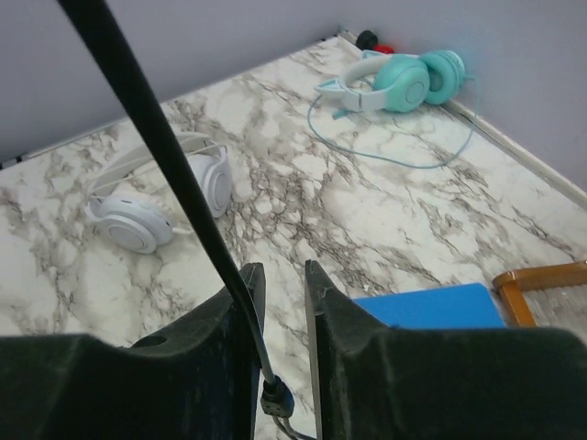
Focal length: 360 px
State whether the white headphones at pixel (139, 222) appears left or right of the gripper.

Left.

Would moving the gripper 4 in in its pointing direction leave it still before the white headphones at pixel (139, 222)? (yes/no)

Yes.

